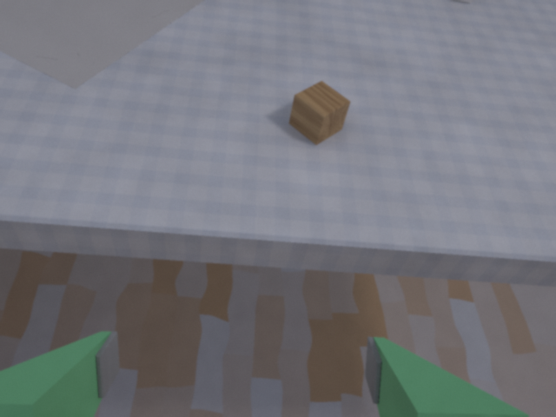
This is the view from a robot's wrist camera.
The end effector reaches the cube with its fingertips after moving 0.034 m right, 0.065 m up and 0.159 m forward.
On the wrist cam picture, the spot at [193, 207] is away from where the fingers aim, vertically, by 0.017 m up.
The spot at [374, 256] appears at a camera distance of 0.271 m.
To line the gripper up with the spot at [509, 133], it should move 0.169 m right and 0.049 m up.
